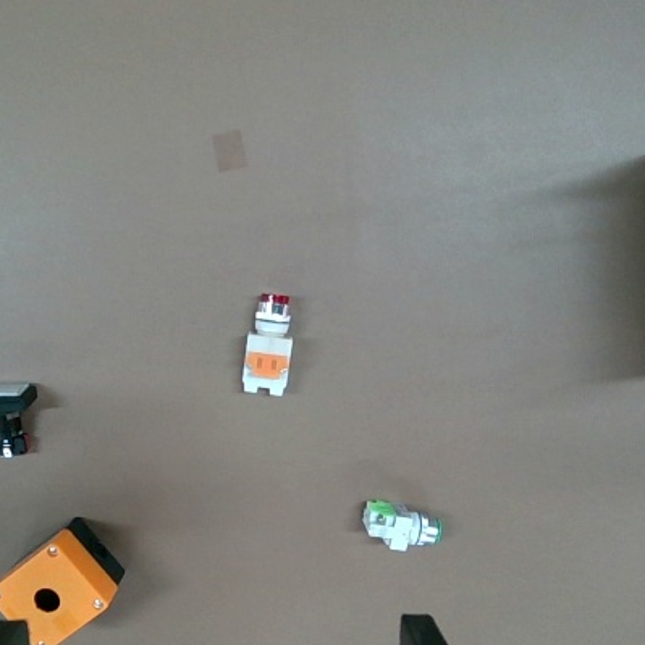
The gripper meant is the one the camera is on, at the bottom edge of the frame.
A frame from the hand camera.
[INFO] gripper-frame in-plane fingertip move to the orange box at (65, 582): 5.9 in left, 4.8 in down
